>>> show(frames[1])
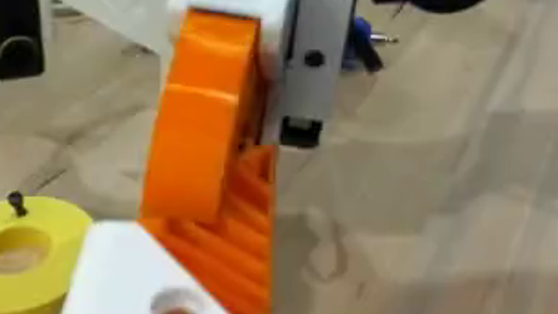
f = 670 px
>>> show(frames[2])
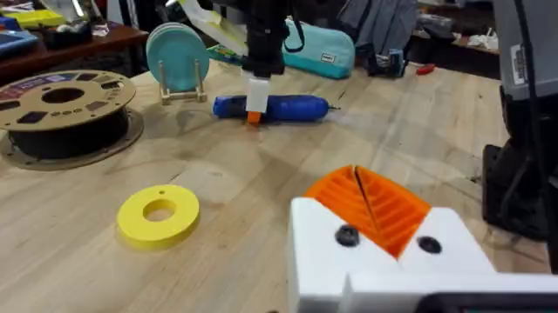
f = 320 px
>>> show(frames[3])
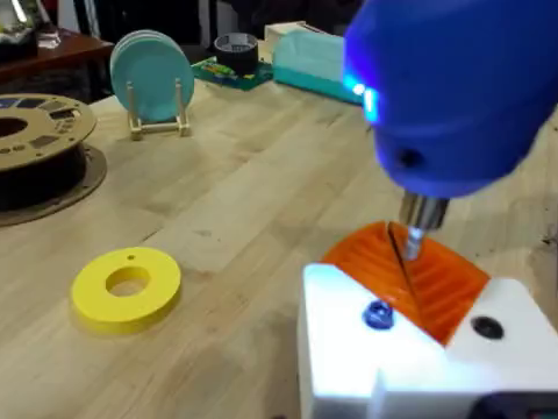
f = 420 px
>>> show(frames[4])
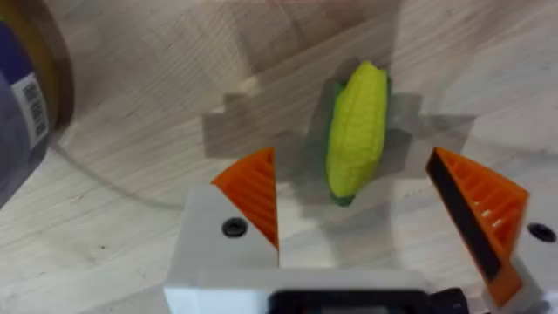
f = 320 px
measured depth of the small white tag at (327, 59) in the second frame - 74.7 cm
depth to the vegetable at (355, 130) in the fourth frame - 18.2 cm
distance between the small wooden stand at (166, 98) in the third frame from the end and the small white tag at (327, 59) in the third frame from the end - 37.9 cm
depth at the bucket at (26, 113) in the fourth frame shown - 14.3 cm
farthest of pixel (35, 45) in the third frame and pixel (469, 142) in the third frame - pixel (35, 45) in the third frame
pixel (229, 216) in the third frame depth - 47.1 cm
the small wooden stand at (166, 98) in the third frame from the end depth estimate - 60.2 cm
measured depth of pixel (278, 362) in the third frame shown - 32.4 cm
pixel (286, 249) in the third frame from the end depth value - 34.8 cm
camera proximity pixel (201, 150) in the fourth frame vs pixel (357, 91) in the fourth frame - pixel (357, 91) in the fourth frame
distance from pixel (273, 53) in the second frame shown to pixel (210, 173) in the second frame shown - 19.9 cm
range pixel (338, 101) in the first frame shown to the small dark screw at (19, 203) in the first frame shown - 26.1 cm
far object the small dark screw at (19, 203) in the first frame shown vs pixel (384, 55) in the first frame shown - pixel (384, 55) in the first frame shown
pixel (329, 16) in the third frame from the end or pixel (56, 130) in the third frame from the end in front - pixel (56, 130) in the third frame from the end
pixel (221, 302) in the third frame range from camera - 37.0 cm
